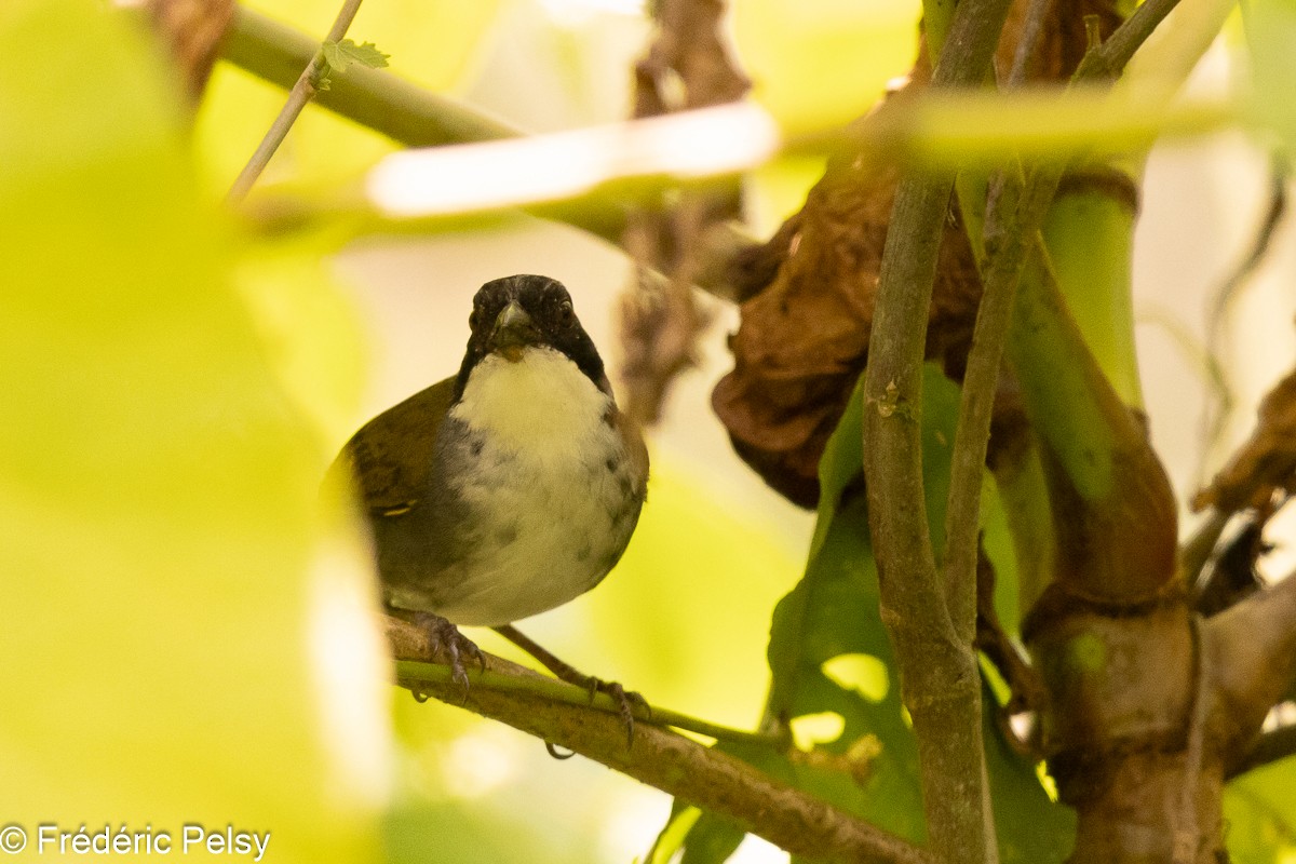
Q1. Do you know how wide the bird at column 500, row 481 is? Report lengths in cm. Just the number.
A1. 8.4

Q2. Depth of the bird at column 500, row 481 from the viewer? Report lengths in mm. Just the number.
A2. 552

